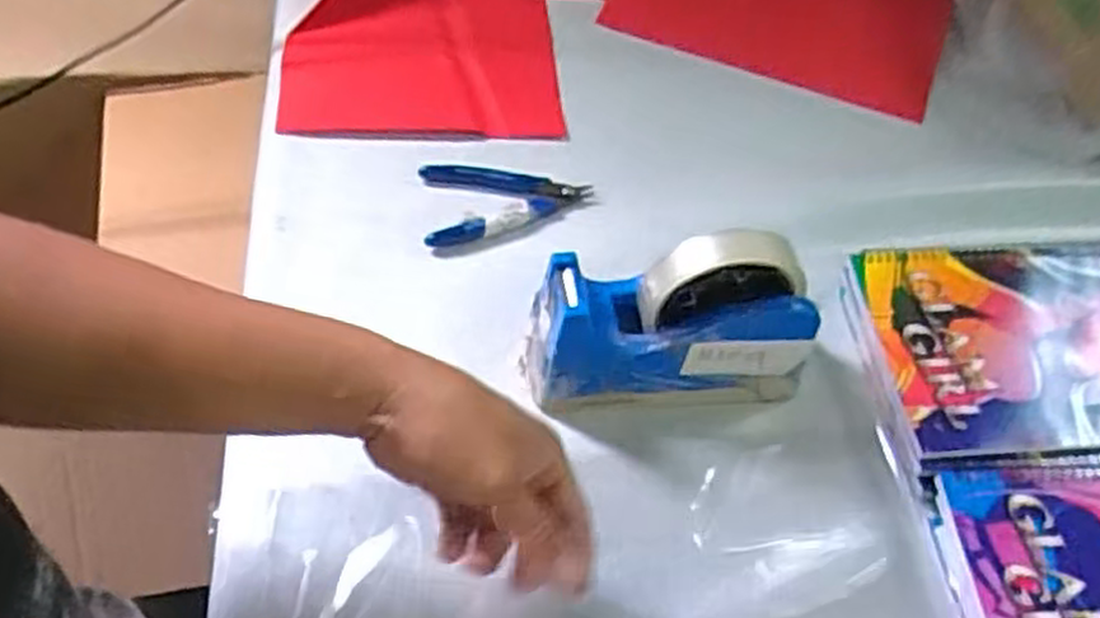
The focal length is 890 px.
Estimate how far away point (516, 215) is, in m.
0.611
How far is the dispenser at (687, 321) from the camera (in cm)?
51.5
